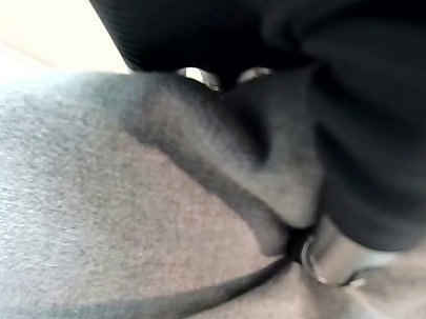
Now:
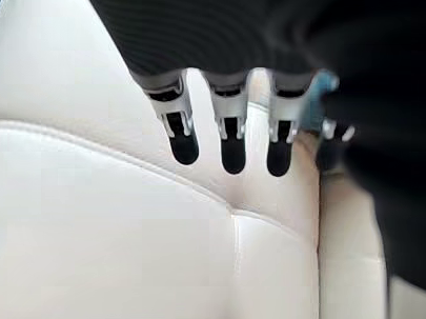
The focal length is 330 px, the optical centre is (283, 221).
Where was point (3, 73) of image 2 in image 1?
out of view
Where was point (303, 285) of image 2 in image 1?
hidden
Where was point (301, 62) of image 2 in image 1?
on the gripper
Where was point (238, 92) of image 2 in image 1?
on the gripper
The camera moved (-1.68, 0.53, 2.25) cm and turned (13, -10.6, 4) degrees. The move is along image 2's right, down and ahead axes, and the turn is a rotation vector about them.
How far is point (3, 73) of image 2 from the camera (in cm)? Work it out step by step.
Same point in image 1: out of view, so can't triangulate
Depth by eye ~ 31.1 cm
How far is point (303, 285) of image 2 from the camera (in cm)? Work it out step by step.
Same point in image 1: hidden, so can't triangulate
Depth by eye ~ 62.2 cm
